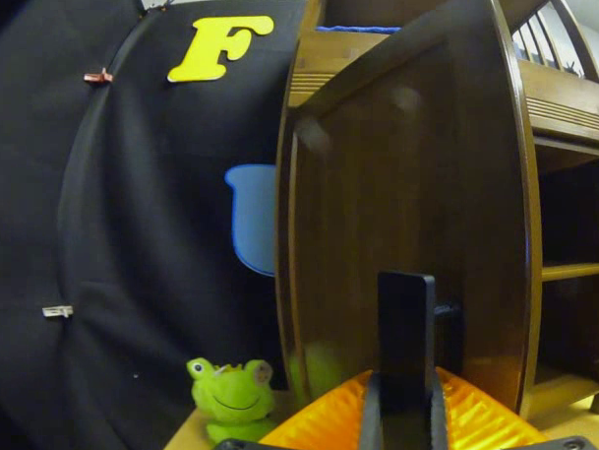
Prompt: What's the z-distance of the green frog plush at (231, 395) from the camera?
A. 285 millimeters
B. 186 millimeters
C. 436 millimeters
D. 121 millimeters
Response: C

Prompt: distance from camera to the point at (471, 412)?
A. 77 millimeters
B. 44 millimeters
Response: A

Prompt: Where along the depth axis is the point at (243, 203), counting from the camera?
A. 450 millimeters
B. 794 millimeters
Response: B

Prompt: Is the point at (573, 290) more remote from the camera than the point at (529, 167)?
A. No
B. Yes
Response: B

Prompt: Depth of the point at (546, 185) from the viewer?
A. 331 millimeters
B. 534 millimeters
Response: B

